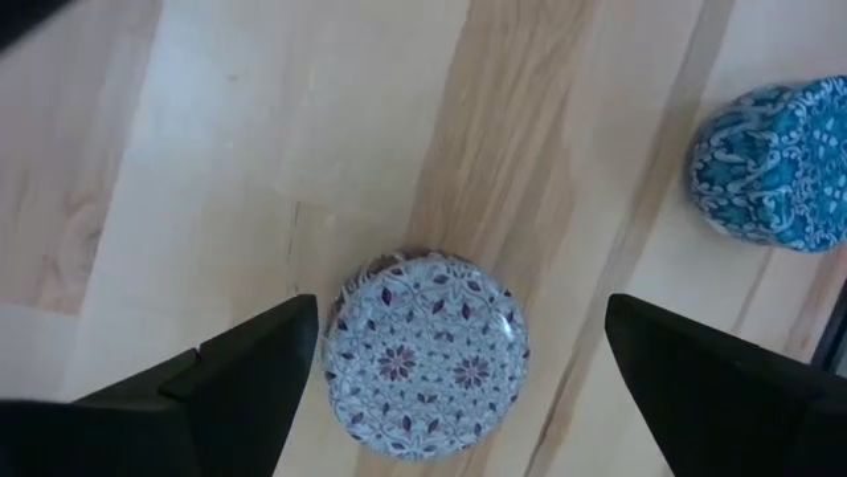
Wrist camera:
[INFO] sideways move to the pale lilac patterned puck holder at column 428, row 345 (inches): left by 0.4
[INFO] vertical aim offset for the pale lilac patterned puck holder, gripper frame (inches): down by 0.4
